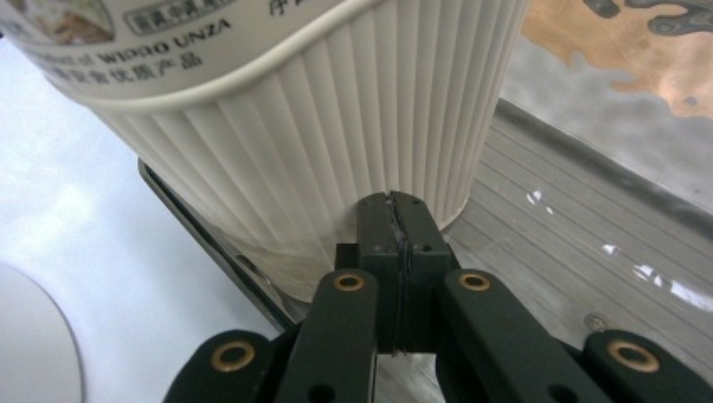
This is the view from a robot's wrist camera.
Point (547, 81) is two centimetres above the table.
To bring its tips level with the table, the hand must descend five centimetres.
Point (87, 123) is zero centimetres above the table.
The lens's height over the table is fifteen centimetres.
